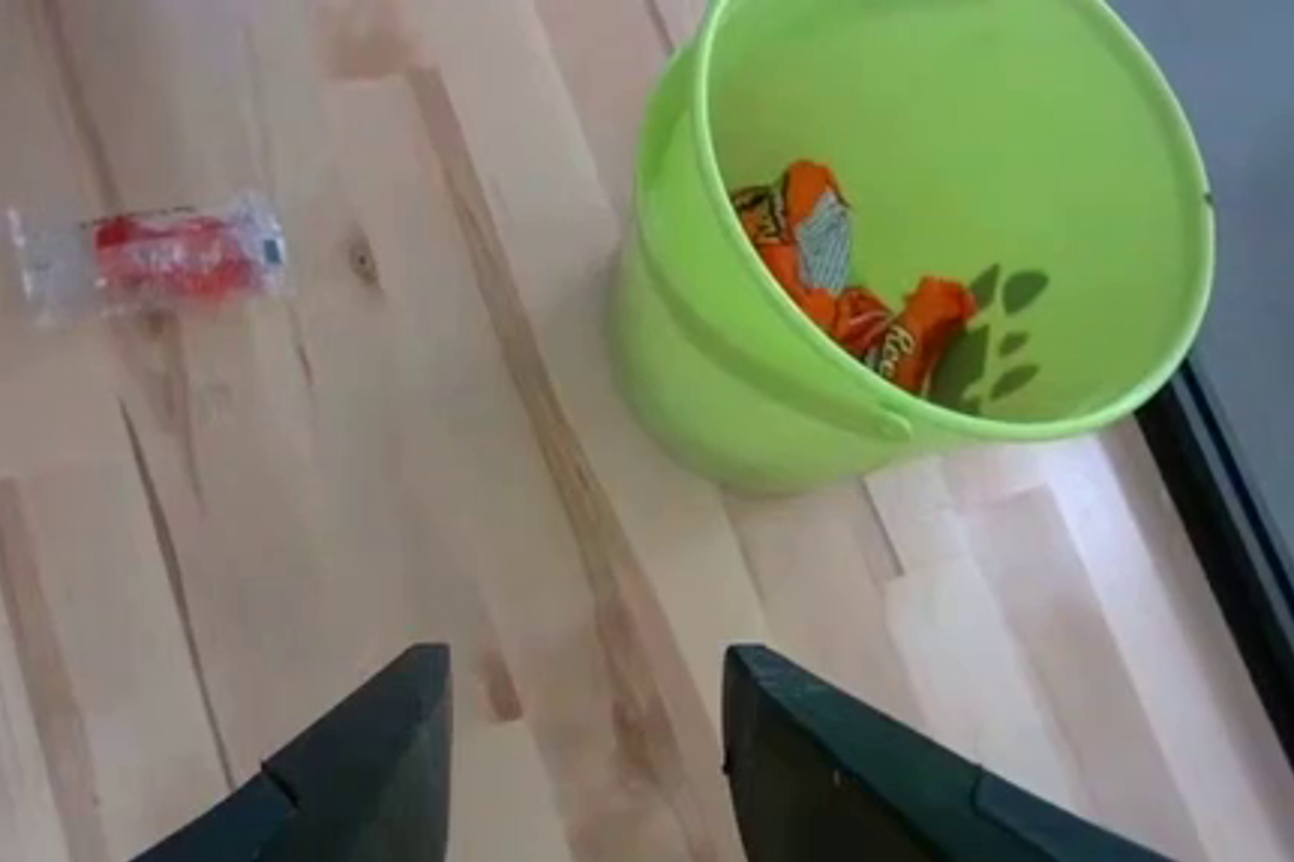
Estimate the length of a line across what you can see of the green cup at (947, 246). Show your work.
True span ≈ 15.1 cm
Opposite edges: (628, 246), (1211, 246)
Apparent span = 1211 − 628 = 583 px
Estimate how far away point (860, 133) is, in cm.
31.6
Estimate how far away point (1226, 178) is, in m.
1.662
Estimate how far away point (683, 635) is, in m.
0.315
